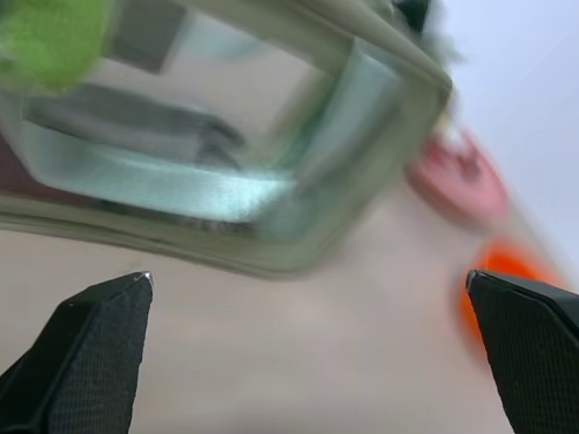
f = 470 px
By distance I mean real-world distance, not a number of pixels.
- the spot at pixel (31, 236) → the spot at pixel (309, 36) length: 14.9 cm
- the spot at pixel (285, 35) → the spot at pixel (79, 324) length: 14.6 cm
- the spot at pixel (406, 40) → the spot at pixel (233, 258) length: 14.2 cm
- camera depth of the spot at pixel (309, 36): 18.4 cm
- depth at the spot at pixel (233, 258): 26.3 cm
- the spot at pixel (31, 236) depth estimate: 20.5 cm
